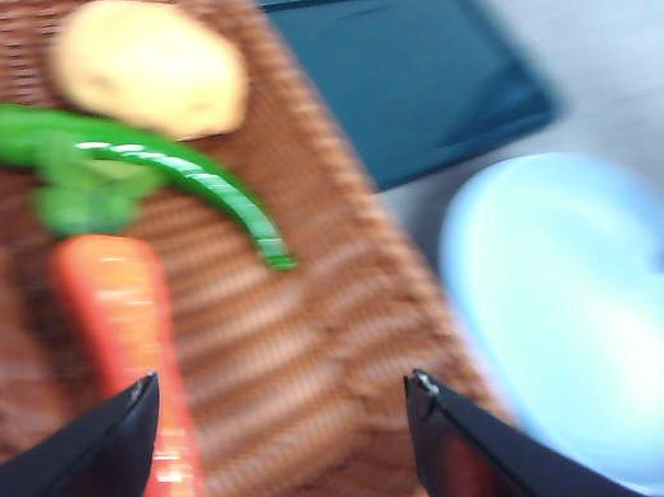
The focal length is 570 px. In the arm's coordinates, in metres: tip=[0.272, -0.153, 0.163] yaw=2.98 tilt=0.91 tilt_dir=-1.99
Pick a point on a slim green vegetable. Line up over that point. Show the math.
Slim green vegetable: pixel (17, 135)
Going straight down, the gripper lands at: (184, 490)
Offset right in the image ≈ -0.095 m
Offset up in the image ≈ 0.145 m
Image right, in the arm's axes = (cos(yaw), sin(yaw)) = (cos(2.98), sin(2.98)) = (-0.987, 0.161)
Image up, in the arm's axes = (-sin(yaw), cos(yaw)) = (-0.161, -0.987)
Move = offset right * image right + offset up * image up = -0.095 * (-0.987, 0.161) + 0.145 * (-0.161, -0.987) = (0.070, -0.158) m
Target = tip + move = (0.272, -0.153) + (0.070, -0.158) = (0.342, -0.311) m
Length of the move = sqrt(0.070^2 + (-0.158)^2) = 0.173 m
Lined up before moving (within 0.02 m)? 0.173 >= 0.02, so no
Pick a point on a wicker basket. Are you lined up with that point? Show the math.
Wicker basket: pixel (293, 359)
Going straight down, the gripper lands at: (184, 490)
Offset right in the image ≈ 0.051 m
Offset up in the image ≈ 0.066 m
Image right, in the arm's axes = (cos(yaw), sin(yaw)) = (cos(2.98), sin(2.98)) = (-0.987, 0.161)
Image up, in the arm's axes = (-sin(yaw), cos(yaw)) = (-0.161, -0.987)
Move = offset right * image right + offset up * image up = 0.051 * (-0.987, 0.161) + 0.066 * (-0.161, -0.987) = (-0.061, -0.057) m
Target = tip + move = (0.272, -0.153) + (-0.061, -0.057) = (0.211, -0.210) m
Length of the move = sqrt((-0.061)^2 + (-0.057)^2) = 0.083 m
Lined up (within 0.02 m)? 0.083 >= 0.02, so no
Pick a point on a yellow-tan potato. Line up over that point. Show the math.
Yellow-tan potato: pixel (144, 65)
Going straight down, the gripper lands at: (184, 490)
Offset right in the image ≈ -0.044 m
Offset up in the image ≈ 0.174 m
Image right, in the arm's axes = (cos(yaw), sin(yaw)) = (cos(2.98), sin(2.98)) = (-0.987, 0.161)
Image up, in the arm's axes = (-sin(yaw), cos(yaw)) = (-0.161, -0.987)
Move = offset right * image right + offset up * image up = -0.044 * (-0.987, 0.161) + 0.174 * (-0.161, -0.987) = (0.015, -0.179) m
Target = tip + move = (0.272, -0.153) + (0.015, -0.179) = (0.287, -0.332) m
Length of the move = sqrt(0.015^2 + (-0.179)^2) = 0.180 m
Lined up before moving (within 0.02 m)? 0.180 >= 0.02, so no
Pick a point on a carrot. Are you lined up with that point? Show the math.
Carrot: pixel (107, 277)
Going straight down, the gripper lands at: (184, 490)
Offset right in the image ≈ -0.045 m
Offset up in the image ≈ 0.077 m
Image right, in the arm's axes = (cos(yaw), sin(yaw)) = (cos(2.98), sin(2.98)) = (-0.987, 0.161)
Image up, in the arm's axes = (-sin(yaw), cos(yaw)) = (-0.161, -0.987)
Move = offset right * image right + offset up * image up = -0.045 * (-0.987, 0.161) + 0.077 * (-0.161, -0.987) = (0.032, -0.083) m
Target = tip + move = (0.272, -0.153) + (0.032, -0.083) = (0.304, -0.236) m
Length of the move = sqrt(0.032^2 + (-0.083)^2) = 0.089 m
Lined up (within 0.02 m)? 0.089 >= 0.02, so no
